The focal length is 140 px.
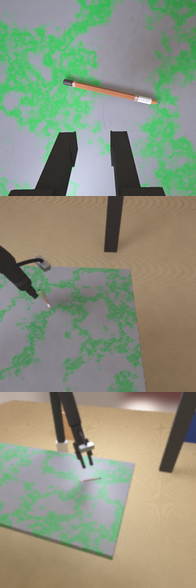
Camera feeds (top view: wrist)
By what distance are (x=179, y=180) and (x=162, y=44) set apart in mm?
182

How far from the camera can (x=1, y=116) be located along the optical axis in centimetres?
21.7

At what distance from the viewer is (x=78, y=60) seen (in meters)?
0.193

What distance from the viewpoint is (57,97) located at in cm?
20.2

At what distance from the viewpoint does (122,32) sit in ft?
0.594

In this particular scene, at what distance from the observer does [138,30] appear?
0.178 metres

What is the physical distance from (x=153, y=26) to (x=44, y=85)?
0.166 metres

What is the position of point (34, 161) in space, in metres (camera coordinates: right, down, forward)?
(-0.094, 0.095, 0.215)

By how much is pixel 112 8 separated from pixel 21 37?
132 mm

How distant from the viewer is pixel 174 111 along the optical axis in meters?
0.179

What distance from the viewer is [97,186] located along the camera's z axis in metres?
0.203

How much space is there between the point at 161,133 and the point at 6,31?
25.8 centimetres

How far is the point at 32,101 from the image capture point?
0.208m

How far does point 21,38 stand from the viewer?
0.664 feet

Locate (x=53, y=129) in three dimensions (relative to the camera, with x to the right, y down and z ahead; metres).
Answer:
(-0.064, 0.045, 0.206)

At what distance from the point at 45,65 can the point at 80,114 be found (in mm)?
83

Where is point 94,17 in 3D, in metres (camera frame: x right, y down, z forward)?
(-0.004, -0.106, 0.185)

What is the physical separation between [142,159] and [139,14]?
0.625 ft
